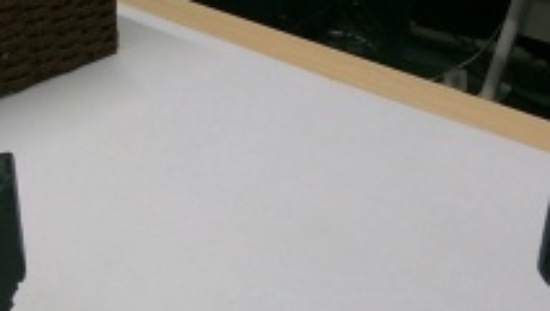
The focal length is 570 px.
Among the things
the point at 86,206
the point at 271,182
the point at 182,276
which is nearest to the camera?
the point at 182,276

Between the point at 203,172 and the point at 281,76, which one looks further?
the point at 281,76

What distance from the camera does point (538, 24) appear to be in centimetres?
160.9

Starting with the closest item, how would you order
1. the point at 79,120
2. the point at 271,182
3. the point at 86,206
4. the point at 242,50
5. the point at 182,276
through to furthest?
the point at 182,276 < the point at 86,206 < the point at 271,182 < the point at 79,120 < the point at 242,50

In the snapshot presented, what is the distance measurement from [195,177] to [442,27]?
1.929 m

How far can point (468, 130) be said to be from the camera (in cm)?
45.5

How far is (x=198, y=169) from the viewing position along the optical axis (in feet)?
1.266

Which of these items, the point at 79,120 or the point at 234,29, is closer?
the point at 79,120

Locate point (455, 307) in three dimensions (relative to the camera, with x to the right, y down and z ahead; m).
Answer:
(0.095, 0.080, 0.310)

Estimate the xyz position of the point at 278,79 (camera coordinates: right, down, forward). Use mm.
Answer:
(2, -68, 502)

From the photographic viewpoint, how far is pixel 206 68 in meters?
0.507

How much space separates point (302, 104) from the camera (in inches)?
18.46

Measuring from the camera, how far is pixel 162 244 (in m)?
0.325

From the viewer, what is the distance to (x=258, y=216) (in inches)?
13.86

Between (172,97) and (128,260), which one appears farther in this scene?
(172,97)

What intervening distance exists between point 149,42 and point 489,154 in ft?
1.051

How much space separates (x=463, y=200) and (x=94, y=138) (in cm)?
26.0

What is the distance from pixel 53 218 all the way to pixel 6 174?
0.272m

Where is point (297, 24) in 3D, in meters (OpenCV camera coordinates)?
(0.074, -0.464, 1.991)

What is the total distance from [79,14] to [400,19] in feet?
4.879

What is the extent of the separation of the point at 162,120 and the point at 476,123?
0.897 ft

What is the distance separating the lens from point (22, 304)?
281 millimetres

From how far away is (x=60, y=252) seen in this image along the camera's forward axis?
0.313 m
